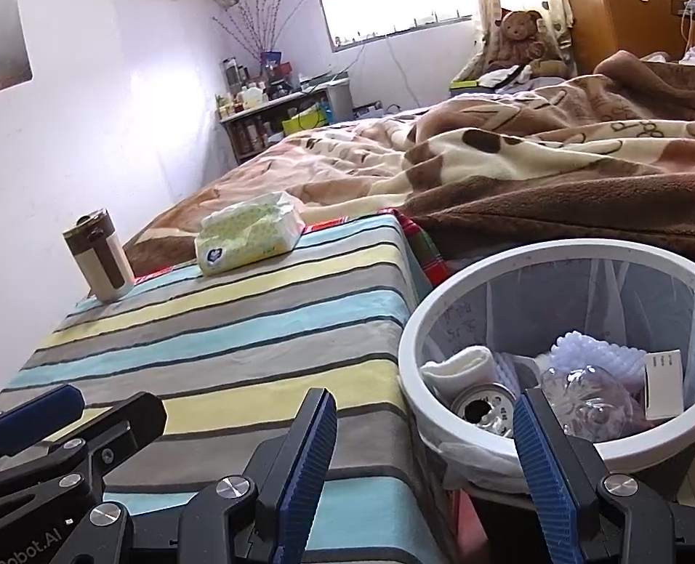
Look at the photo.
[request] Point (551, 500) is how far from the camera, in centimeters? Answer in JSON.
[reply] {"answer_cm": 7.5}
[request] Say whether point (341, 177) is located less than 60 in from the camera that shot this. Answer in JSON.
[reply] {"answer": true}
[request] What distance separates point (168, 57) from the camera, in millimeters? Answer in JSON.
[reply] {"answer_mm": 2076}
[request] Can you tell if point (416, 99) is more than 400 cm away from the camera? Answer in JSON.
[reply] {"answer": false}
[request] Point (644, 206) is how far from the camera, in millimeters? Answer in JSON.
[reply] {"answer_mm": 503}
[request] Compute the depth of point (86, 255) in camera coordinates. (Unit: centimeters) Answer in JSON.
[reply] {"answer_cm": 59.6}
